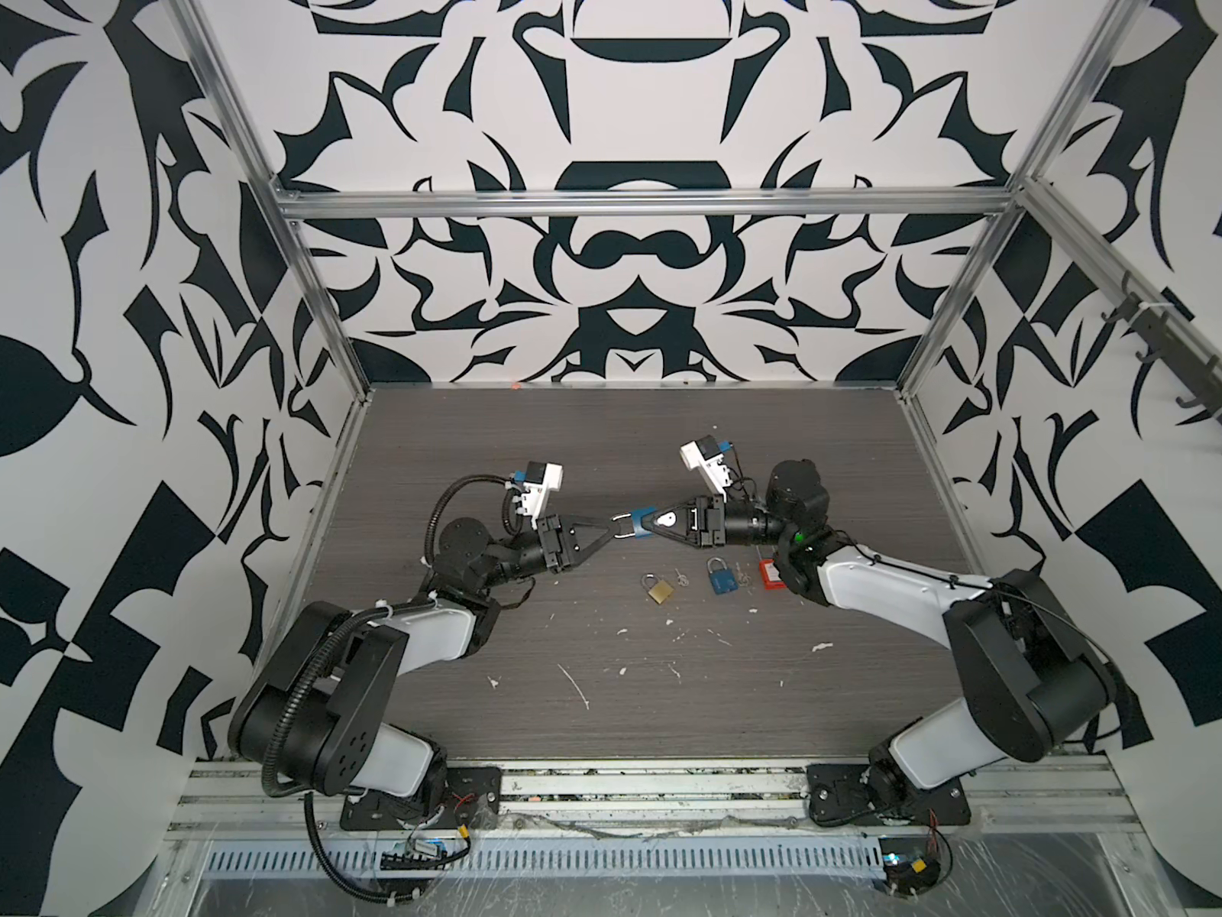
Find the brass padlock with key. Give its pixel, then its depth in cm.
(658, 590), 94.7 cm
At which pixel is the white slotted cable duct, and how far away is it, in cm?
(221, 860), 71.5 cm
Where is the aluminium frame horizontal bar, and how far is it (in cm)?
(652, 203), 95.7 cm
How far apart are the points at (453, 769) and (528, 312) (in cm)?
78.6
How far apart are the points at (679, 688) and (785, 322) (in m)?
0.739
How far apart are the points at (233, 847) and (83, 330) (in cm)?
63.8
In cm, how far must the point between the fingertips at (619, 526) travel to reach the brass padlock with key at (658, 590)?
24.0
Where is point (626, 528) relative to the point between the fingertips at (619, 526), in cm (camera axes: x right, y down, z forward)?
1.0, 0.2, -0.2
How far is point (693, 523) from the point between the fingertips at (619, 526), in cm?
9.7
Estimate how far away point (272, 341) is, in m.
0.977
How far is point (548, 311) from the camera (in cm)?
114.3
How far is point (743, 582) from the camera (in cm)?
95.4
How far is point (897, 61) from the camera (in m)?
0.813
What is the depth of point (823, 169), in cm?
93.2
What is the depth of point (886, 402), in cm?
124.3
